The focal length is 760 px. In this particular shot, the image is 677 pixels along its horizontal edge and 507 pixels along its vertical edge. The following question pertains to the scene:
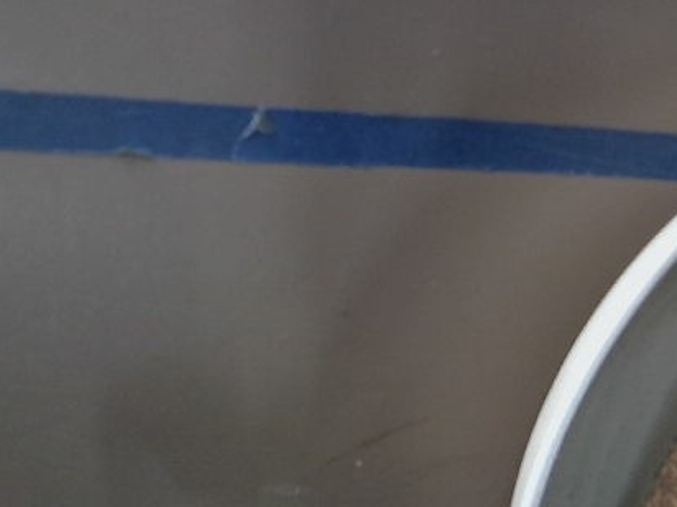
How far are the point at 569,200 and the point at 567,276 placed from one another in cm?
1.6

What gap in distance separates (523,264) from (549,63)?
4.1cm

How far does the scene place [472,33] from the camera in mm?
146

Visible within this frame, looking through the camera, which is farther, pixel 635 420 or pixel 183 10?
pixel 635 420

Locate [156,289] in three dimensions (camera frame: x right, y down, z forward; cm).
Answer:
(-3.3, 0.7, 14.3)

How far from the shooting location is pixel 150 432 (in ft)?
0.49

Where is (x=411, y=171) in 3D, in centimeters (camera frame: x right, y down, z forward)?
(1.4, -1.6, 14.9)

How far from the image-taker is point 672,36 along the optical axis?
0.510ft

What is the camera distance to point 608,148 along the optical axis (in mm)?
157

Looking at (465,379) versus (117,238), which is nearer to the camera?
(117,238)

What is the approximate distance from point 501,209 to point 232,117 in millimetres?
57

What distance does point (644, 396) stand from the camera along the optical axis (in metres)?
0.16

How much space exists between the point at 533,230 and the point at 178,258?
7.2 centimetres

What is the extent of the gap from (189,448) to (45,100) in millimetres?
70

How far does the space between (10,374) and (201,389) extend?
3.4cm

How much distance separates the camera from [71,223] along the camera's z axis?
0.449ft

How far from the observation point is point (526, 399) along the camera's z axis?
0.544 ft

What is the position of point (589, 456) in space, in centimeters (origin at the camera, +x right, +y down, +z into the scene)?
(5.3, 4.3, 15.8)

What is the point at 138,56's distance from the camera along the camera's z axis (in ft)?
0.44

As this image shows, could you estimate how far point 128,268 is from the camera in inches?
5.54

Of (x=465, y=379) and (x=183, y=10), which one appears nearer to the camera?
(x=183, y=10)
